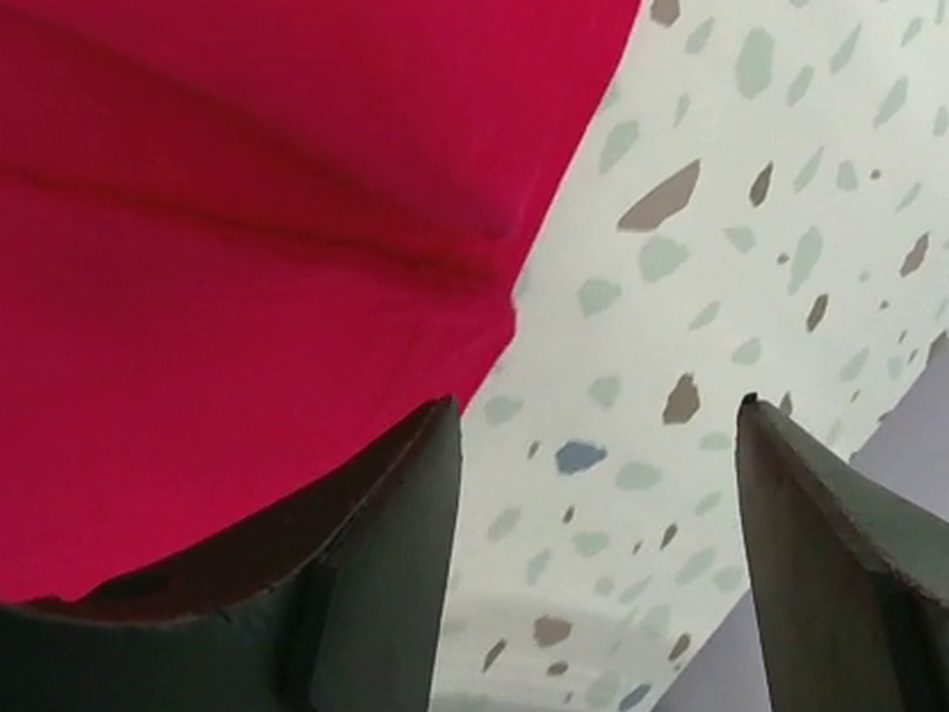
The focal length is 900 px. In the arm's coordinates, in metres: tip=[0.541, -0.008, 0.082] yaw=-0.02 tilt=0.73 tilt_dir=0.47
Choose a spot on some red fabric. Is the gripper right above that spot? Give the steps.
Red fabric: at (238, 35)
Where the gripper would land: (415, 271)
Gap right in the image ≈ -0.028 m
Gap up in the image ≈ 0.055 m
Image right, in the arm's axes = (cos(yaw), sin(yaw)) = (cos(-0.02), sin(-0.02)) = (1.000, -0.020)
Image up, in the arm's axes = (-sin(yaw), cos(yaw)) = (0.020, 1.000)
Move = gap right × image right + gap up × image up = -0.028 × (1.000, -0.020) + 0.055 × (0.020, 1.000) = (-0.027, 0.056) m
Target = tip + move = (0.541, -0.008) + (-0.027, 0.056) = (0.514, 0.048) m
Distance to move = √((-0.027)² + 0.056²) = 0.062 m
Lined up (within 0.02 m)? 0.062 ≥ 0.02, so no
